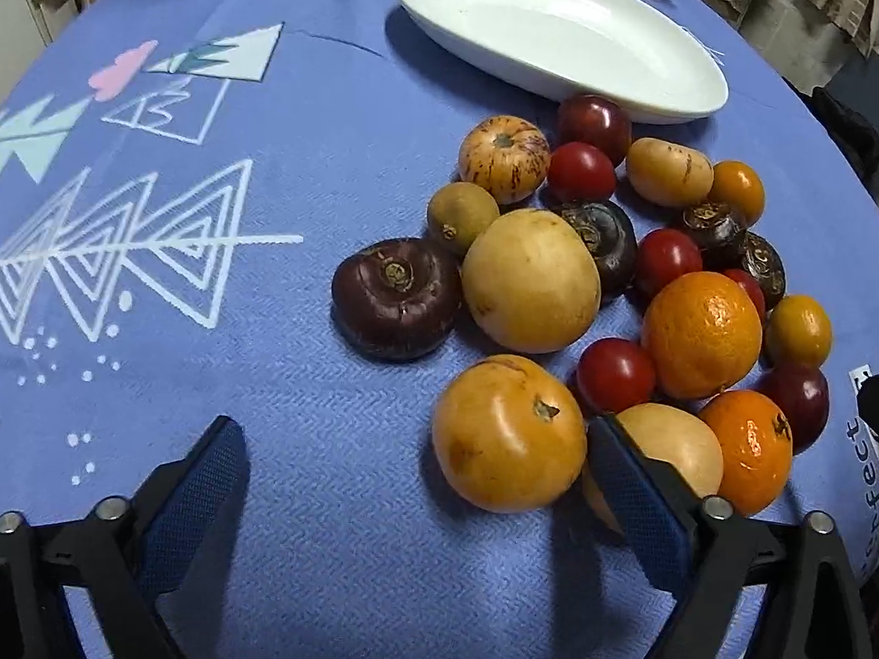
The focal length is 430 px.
(1) Tell me the distance between the empty white oval plate at pixel (560, 28) and the orange persimmon-like fruit at pixel (508, 433). [cm] Write numbers in words.
Solution: Thirty-two centimetres
(2) Tell me the distance between the pale round fruit at pixel (529, 281) and the dark purple fruit at pixel (395, 298). [cm] Write numbers in words.
Solution: Four centimetres
(3) Tell me how wide the dark purple fruit at pixel (395, 298) is. [cm] Write numbers in words.
Solution: Four centimetres
(4) What depth does the camera see the pale round fruit at pixel (529, 281) at? [cm] Write numbers in words.
Solution: Twelve centimetres
(5) How wide should I open the fingers to get around the pale round fruit at pixel (529, 281)? [cm] Write numbers in words.
Solution: Four centimetres
